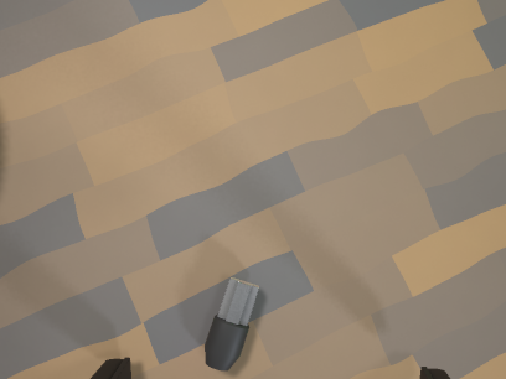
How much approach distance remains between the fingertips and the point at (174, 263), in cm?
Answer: About 1.9 cm, forward only.
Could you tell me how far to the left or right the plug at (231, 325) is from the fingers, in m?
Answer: My estimate is 0.016 m left.
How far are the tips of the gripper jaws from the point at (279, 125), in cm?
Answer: I estimate 9.9 cm.
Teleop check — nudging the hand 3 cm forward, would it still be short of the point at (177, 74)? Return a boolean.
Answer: True
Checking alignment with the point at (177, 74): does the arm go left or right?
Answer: Pretty sure it's left.
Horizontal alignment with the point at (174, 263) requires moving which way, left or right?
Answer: Pretty sure it's left.
